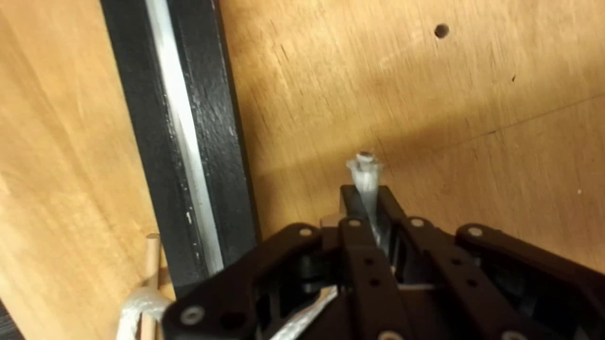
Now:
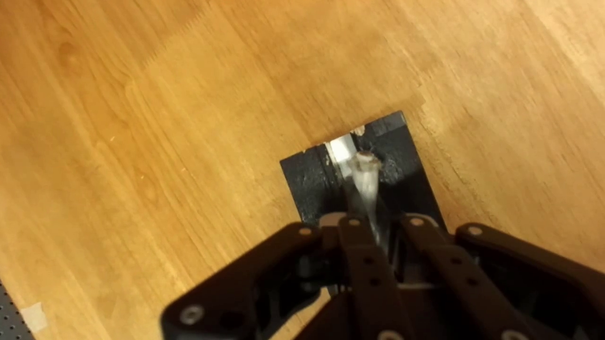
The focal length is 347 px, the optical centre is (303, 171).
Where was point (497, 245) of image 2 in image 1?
on the gripper
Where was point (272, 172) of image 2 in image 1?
out of view
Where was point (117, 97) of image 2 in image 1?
out of view
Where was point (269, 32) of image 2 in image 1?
out of view
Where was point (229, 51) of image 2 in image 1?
out of view
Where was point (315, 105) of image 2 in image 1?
out of view
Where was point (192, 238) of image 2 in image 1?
out of view
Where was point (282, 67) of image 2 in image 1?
out of view
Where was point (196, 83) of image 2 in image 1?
out of view
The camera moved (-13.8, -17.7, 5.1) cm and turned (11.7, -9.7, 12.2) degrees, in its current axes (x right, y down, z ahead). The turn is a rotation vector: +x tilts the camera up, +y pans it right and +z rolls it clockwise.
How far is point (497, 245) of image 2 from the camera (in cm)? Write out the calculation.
Same point in image 1: it moves with the camera, so can't triangulate
Estimated depth ≈ 11.2 cm
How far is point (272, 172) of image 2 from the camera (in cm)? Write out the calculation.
Same point in image 1: out of view, so can't triangulate
Estimated depth ≈ 24.7 cm
